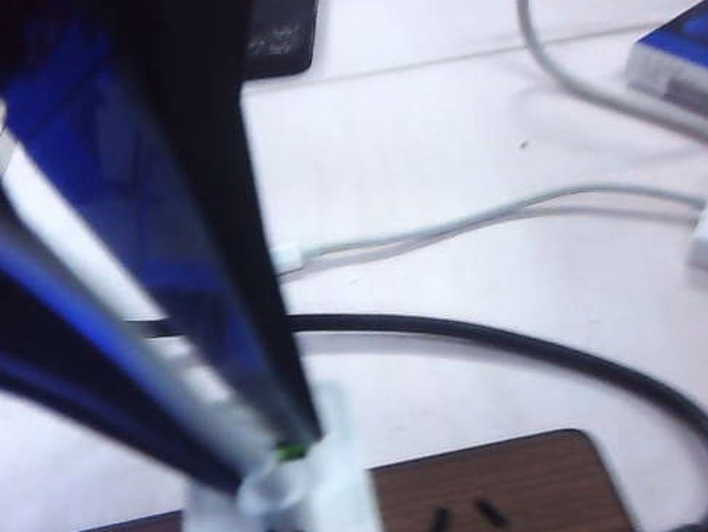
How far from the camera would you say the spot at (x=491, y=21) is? 436 millimeters
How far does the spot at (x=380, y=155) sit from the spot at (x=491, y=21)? 149 millimeters
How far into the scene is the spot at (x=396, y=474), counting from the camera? 193 millimeters
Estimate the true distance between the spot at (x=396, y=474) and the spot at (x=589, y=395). 86 millimeters
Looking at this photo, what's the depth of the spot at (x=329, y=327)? 272 millimeters
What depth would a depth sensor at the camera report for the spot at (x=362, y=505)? 119 millimeters
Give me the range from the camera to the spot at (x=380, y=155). 353 millimeters
